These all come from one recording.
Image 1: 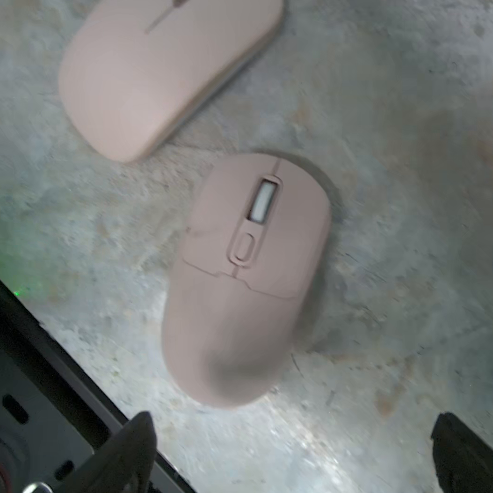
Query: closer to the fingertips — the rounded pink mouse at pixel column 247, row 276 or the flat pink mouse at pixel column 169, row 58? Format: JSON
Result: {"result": "rounded pink mouse"}
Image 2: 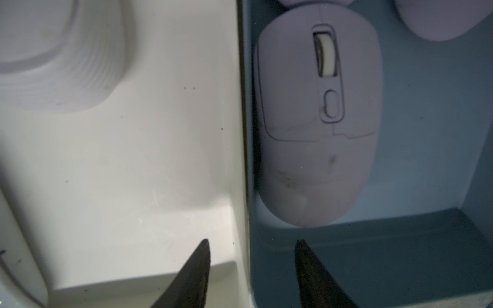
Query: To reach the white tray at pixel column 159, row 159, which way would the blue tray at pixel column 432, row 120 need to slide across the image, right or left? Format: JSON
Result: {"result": "left"}
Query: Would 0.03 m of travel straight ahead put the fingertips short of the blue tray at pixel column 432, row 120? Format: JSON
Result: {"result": true}
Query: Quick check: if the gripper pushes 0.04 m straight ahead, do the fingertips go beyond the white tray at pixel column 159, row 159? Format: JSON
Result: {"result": true}
